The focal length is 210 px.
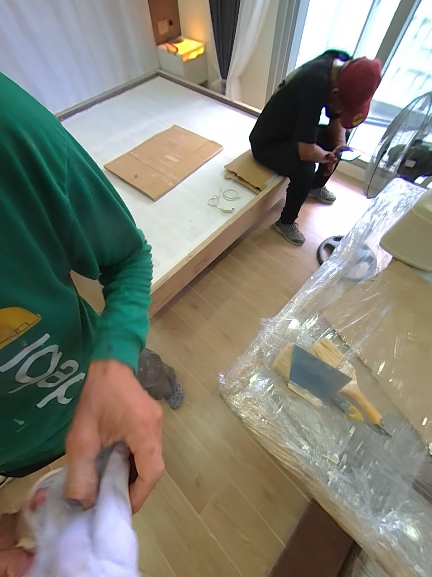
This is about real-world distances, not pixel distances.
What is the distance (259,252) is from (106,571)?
5.577 feet

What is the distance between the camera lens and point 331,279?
2.199ft

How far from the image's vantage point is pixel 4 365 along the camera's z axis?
0.678ft

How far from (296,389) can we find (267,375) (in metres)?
0.073

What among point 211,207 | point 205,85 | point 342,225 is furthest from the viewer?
point 205,85

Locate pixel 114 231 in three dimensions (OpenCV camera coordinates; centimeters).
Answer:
(-13.3, -7.5, 27.8)

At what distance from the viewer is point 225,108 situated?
193.1cm

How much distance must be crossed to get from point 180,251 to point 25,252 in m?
1.074

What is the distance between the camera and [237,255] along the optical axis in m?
1.698

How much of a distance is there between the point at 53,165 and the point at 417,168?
1478 millimetres

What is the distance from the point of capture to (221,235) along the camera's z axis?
1258 millimetres

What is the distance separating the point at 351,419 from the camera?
0.487 meters

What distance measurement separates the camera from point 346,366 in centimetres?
54.5

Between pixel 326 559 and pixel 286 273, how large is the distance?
142.8 cm

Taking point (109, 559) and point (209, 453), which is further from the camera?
point (209, 453)

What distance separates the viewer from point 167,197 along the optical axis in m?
1.450

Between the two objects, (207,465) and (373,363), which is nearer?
(373,363)

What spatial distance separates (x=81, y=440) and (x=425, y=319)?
83.5cm

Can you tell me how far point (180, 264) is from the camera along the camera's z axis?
1149 mm

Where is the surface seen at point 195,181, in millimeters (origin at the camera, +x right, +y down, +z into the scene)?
(-148, -777, 1532)

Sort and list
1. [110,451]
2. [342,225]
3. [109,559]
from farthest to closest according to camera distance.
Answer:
1. [342,225]
2. [110,451]
3. [109,559]

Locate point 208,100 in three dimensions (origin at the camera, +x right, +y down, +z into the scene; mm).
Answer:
(-70, -1808, 2031)

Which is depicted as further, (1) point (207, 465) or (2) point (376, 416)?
(1) point (207, 465)
